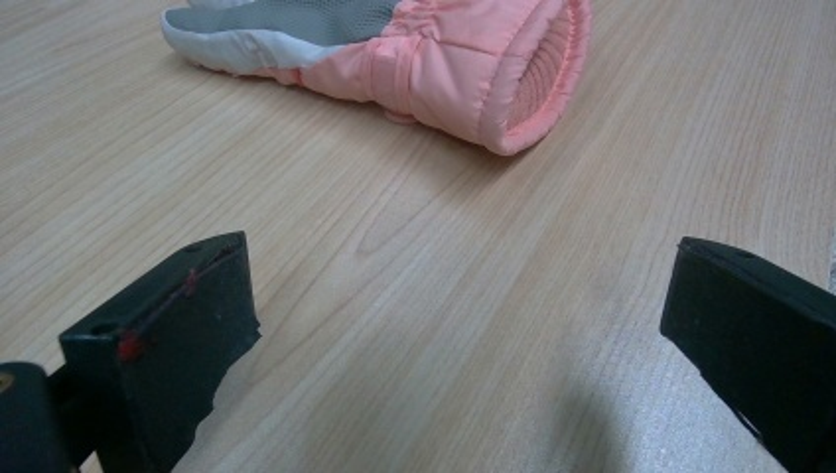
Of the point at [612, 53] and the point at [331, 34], the point at [331, 34] is higher.
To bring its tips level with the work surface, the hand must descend 1.9 centimeters.
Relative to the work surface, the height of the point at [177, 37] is 1.7 centimeters.
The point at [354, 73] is 2.0 centimeters above the work surface.
